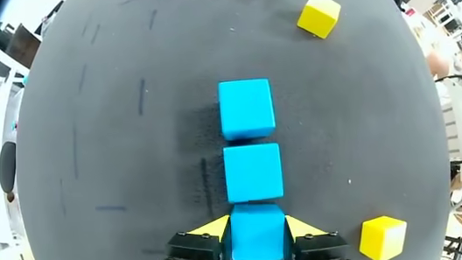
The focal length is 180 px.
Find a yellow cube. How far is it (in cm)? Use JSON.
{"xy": [321, 10], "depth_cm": 11.7}
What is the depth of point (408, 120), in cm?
15.2
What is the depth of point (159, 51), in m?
0.128
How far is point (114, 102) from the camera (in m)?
0.118
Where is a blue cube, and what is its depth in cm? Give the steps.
Location: (245, 100)
Edge pixels: (220, 111), (272, 106)
Apparent span = sqrt((272 - 220)^2 + (111 - 106)^2) = 52 px
Physical span: about 2.9 cm
Distance from the camera = focal length * physical span / apparent span = 180 * 2.9 / 52 = 10.0 cm
